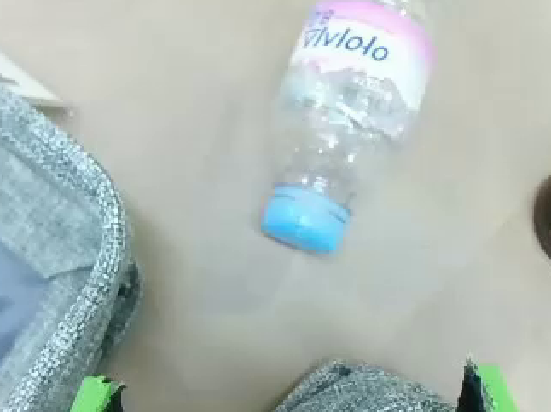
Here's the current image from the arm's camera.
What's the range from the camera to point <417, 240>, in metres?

About 0.275 m.

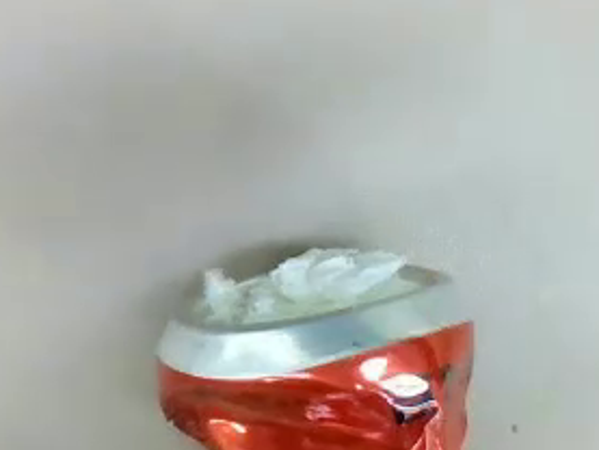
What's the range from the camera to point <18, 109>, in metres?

About 0.150 m.

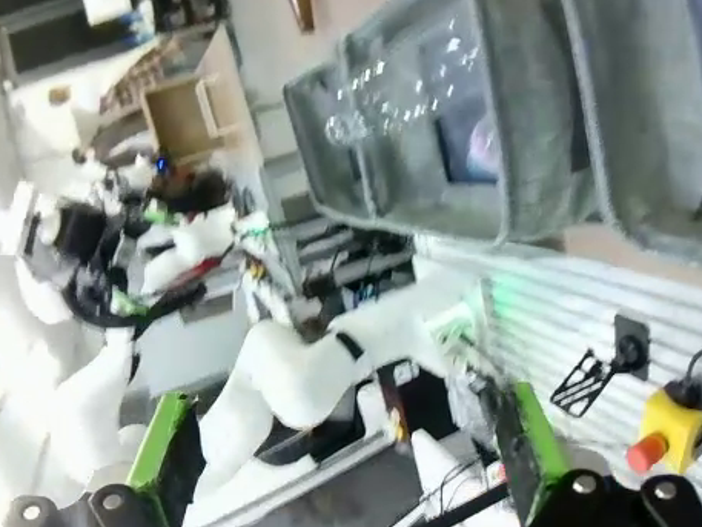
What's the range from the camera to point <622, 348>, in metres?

About 0.635 m.

